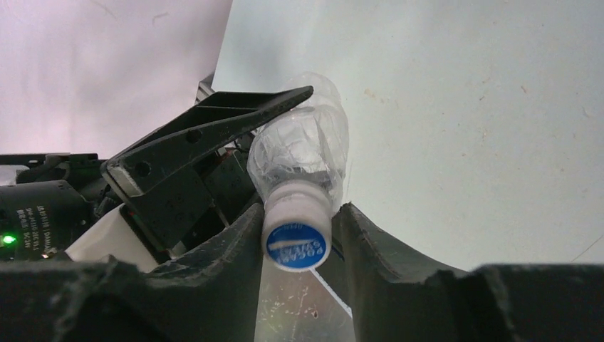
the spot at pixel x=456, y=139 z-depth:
34.5 cm.
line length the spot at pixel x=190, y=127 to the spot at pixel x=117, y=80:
56.6 cm.
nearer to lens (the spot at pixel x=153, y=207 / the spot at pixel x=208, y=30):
The spot at pixel x=153, y=207.
